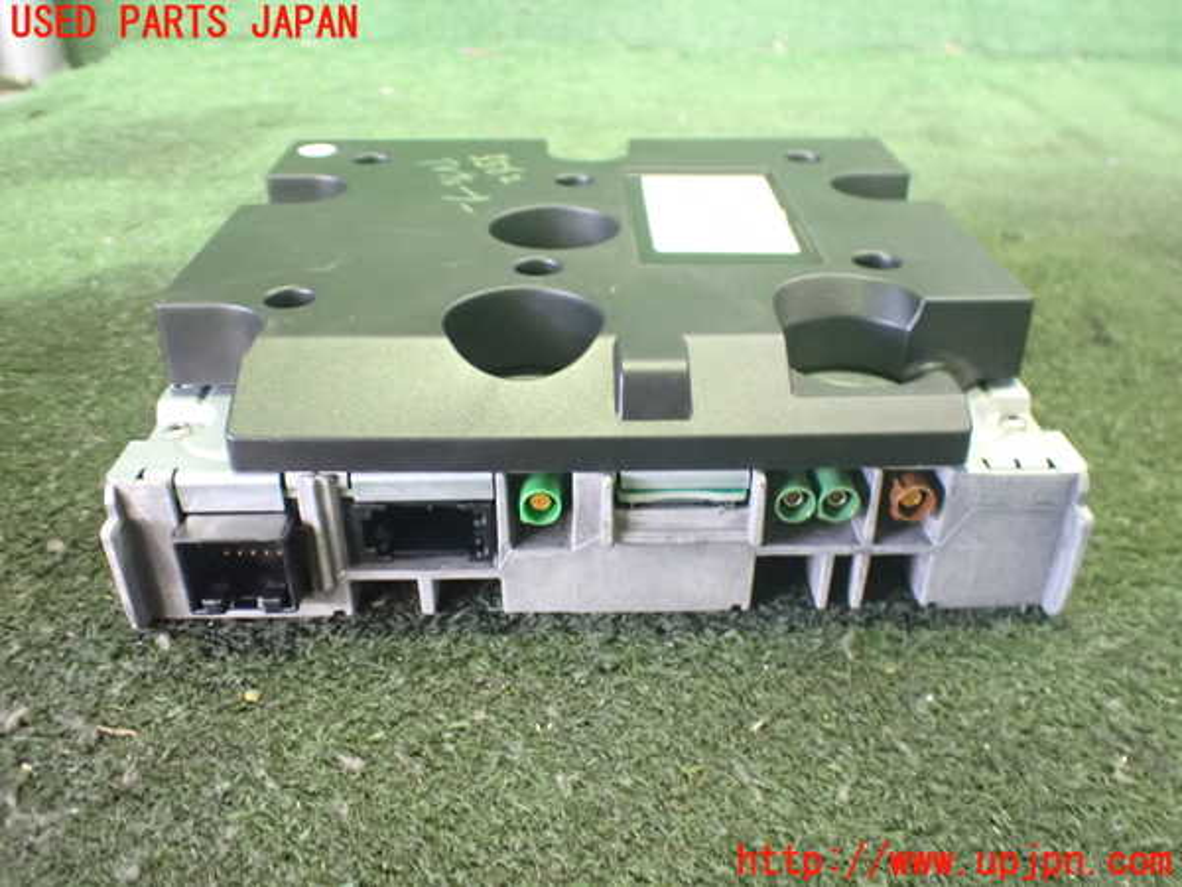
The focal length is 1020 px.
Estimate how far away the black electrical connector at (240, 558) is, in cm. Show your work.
Edge pixels: (178, 564), (305, 564)
Actual size ≈ 2.5 cm
Size in pixels = 305 - 178 = 127 px
Depth = focal length * actual size / size in pixels = 1020 * 2.5 / 127 = 20.1 cm
